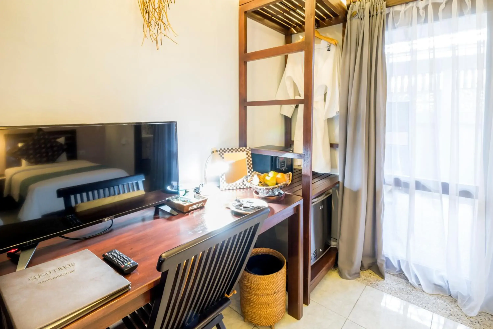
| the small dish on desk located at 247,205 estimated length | 0.21 m. |
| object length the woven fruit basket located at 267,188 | 0.27 m. |
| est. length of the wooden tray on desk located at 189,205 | 0.22 m. |
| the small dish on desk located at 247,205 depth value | 1.75 m. |
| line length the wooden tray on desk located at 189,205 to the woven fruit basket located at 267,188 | 0.50 m. |
